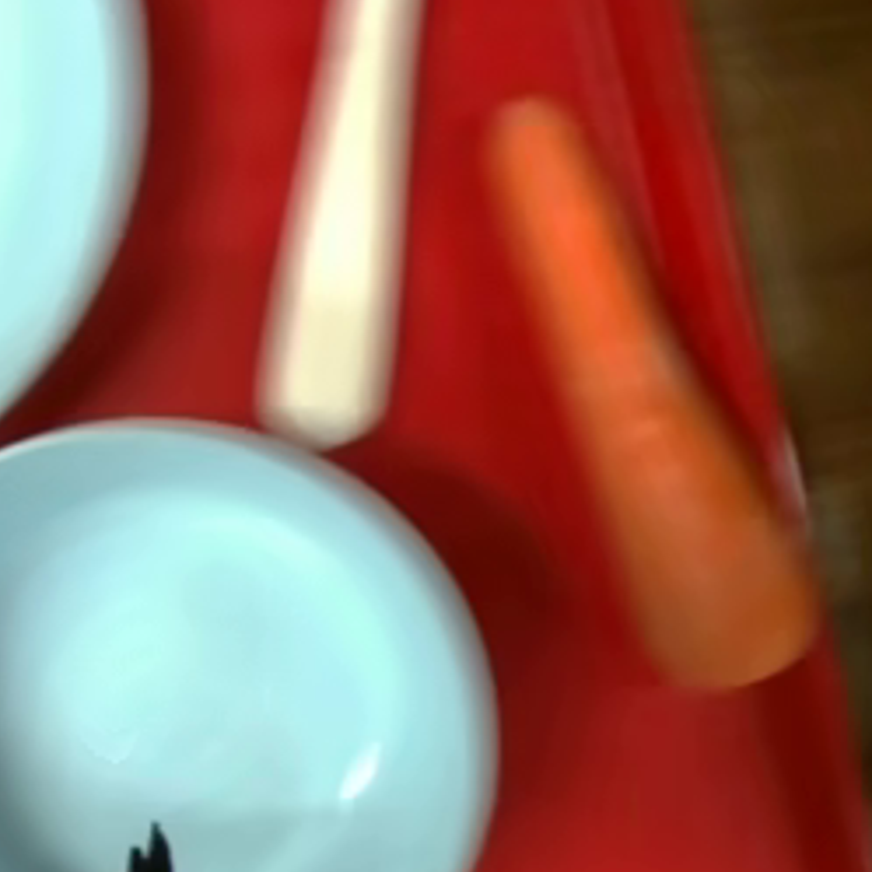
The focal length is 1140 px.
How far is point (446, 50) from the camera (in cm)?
24.6
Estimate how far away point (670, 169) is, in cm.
25.1
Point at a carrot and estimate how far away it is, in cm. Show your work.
Pixel: (716, 572)
Opposite edges: (559, 109), (749, 681)
Size in the image = sqrt((749 - 559)^2 + (681 - 109)^2) = 603 px
True size: about 12.6 cm
Distance = focal length * true size / size in the image = 1140 * 12.6 / 603 = 23.8 cm
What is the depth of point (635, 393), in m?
0.24
